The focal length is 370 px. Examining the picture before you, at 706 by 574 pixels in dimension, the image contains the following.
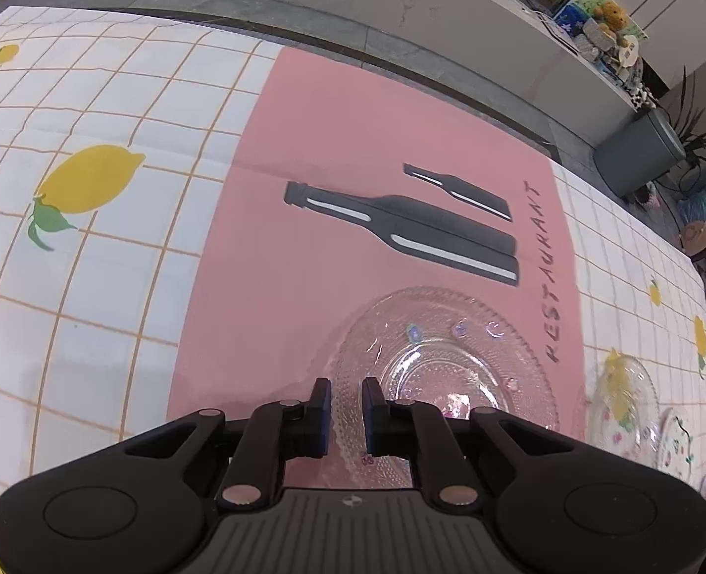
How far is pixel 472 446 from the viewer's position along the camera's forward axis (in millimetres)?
88

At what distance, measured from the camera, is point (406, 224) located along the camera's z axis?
9.15 inches

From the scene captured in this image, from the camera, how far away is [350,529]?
0.163 feet

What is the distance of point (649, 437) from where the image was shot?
266 millimetres

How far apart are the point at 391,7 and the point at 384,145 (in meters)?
1.04

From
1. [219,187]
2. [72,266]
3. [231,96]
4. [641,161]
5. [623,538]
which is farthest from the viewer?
[641,161]

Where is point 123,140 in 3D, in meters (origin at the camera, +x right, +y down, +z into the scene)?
(-0.142, -0.092, 0.184)

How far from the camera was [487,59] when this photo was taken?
1.05 meters

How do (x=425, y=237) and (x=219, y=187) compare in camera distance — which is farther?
(x=425, y=237)

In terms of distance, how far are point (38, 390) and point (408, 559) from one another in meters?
0.18

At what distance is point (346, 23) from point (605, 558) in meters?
1.30

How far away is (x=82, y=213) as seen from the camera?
0.16m

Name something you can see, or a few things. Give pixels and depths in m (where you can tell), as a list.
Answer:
- small glass plate [449, 359]
- tablecloth [101, 275]: 0.157 m

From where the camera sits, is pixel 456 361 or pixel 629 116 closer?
pixel 456 361

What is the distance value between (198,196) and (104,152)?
7.4 centimetres

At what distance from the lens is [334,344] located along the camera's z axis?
18.8 cm

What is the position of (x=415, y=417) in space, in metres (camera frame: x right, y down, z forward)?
(0.017, 0.035, 0.096)

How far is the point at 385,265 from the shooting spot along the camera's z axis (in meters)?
0.22
